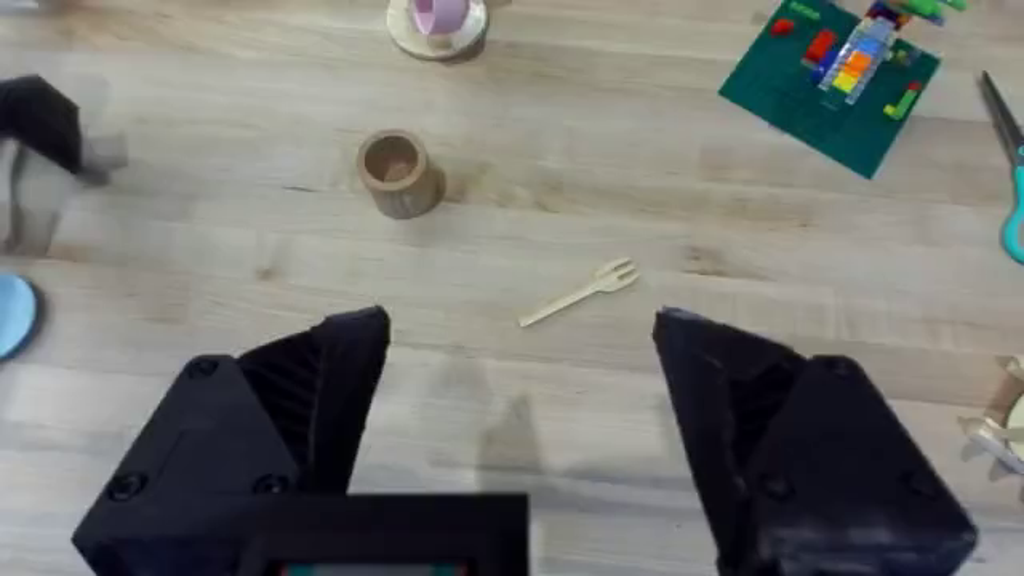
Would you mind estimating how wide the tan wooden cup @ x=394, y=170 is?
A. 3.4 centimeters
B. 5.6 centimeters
B. 5.6 centimeters
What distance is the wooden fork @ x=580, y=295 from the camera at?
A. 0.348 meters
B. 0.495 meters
B. 0.495 meters
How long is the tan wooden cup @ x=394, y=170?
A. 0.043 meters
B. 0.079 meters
B. 0.079 meters
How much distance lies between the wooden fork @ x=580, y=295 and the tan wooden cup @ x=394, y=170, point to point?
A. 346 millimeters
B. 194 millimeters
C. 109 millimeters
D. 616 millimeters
B. 194 millimeters
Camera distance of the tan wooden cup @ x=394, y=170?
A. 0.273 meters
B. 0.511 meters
B. 0.511 meters
